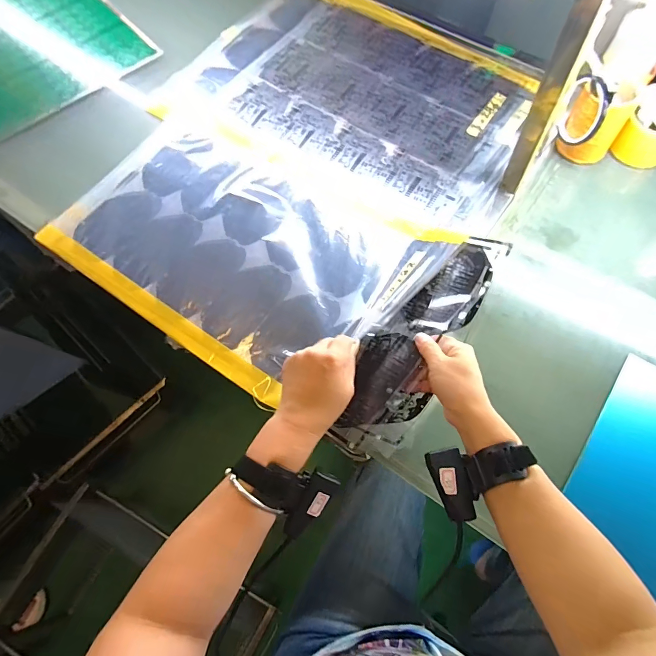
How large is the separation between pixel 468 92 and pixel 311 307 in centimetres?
49.5

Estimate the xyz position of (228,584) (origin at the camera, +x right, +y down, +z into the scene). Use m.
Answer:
(-0.089, 0.235, 0.334)

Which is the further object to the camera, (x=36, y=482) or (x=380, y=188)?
(x=36, y=482)

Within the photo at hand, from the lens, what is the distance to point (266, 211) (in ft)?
2.080

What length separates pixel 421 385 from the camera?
18.54 inches

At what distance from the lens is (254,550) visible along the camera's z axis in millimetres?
356

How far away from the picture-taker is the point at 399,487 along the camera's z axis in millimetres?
582

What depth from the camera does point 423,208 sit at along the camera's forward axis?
602mm

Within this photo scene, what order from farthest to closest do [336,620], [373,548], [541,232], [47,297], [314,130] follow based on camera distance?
1. [47,297]
2. [314,130]
3. [541,232]
4. [373,548]
5. [336,620]

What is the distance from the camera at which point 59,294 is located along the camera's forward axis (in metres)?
1.233

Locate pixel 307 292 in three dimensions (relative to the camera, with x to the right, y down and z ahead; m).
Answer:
(-0.027, -0.049, 0.571)

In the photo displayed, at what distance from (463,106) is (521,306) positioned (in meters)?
0.392

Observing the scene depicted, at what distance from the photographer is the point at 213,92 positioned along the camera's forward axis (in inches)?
30.57

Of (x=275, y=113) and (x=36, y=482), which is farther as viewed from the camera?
(x=36, y=482)

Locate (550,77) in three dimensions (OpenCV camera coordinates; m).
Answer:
(0.265, -0.293, 0.452)

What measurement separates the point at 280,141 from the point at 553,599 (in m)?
0.732

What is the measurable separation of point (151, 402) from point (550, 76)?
1.106 metres

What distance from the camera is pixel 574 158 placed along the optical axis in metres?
0.620

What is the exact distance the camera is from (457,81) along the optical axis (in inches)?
27.87

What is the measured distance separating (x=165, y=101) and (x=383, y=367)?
65.5 cm

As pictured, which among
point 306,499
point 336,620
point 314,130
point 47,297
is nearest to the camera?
point 306,499

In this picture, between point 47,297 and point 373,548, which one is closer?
point 373,548

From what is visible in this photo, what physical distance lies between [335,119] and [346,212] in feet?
0.647
